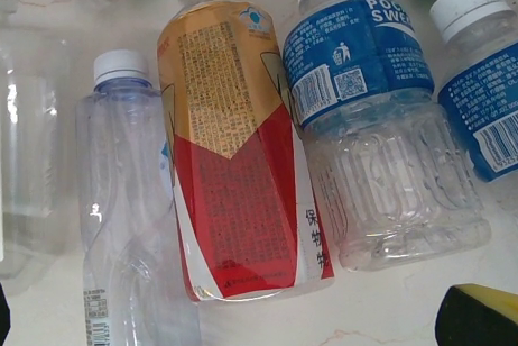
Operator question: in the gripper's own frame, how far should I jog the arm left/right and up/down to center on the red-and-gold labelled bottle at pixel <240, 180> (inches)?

0.3 inches right, then 0.9 inches down

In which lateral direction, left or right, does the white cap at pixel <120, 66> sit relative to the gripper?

left

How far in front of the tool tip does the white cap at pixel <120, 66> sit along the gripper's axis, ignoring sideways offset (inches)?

roughly 6.7 inches

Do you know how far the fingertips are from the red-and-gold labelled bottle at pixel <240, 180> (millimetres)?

roughly 93 millimetres

